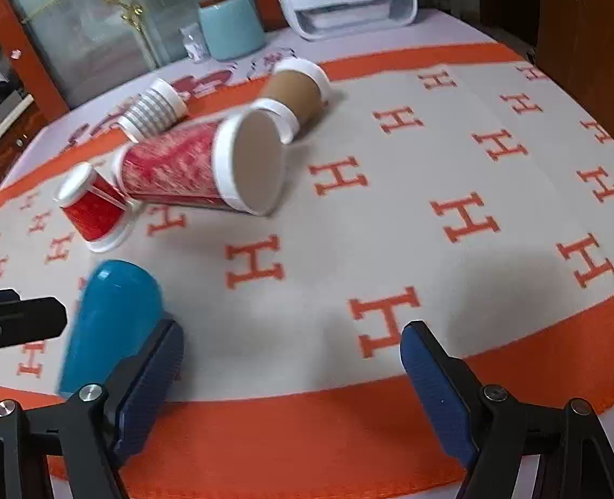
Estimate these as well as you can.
I want the one farther from the camera, point column 318, row 133 or point column 255, row 70. Point column 255, row 70
Estimate the camera's range to point column 476, row 343. Give it in centimetres. Round it. 19 centimetres
Which object lies further away from the lens, point column 474, row 424 or point column 526, row 222? Point column 526, row 222
Which one is more in the foreground, point column 373, row 148 or point column 296, row 464? Point column 296, row 464
